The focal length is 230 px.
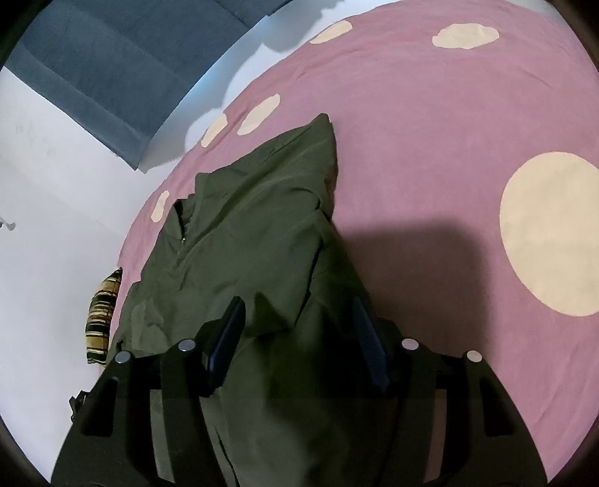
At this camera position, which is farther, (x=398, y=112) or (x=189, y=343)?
(x=398, y=112)

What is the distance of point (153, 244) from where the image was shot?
1.630ft

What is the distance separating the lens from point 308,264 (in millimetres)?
142

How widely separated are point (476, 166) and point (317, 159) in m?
0.125

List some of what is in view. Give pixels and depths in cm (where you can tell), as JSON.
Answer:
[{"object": "bedsheet", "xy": [430, 131], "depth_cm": 13.9}, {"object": "pillow", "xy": [101, 315]}, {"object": "jacket", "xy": [243, 232], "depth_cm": 20.0}]

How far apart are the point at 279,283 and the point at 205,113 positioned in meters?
0.810

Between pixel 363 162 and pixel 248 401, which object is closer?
pixel 248 401

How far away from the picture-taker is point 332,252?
14.1 centimetres

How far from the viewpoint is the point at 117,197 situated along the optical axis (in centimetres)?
90.7

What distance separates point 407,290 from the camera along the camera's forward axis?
4.30 inches

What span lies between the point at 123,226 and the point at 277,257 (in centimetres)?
139.3

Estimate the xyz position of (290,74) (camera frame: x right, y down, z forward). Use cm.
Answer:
(-1.9, -32.8, 36.7)

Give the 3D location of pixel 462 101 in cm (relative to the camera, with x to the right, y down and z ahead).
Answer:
(13.2, -11.4, 12.6)

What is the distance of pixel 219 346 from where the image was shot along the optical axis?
0.256 feet

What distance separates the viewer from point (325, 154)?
0.608 feet

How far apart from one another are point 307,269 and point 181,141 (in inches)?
35.05

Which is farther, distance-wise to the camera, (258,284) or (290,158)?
(290,158)

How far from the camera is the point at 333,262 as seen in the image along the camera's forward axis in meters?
0.138
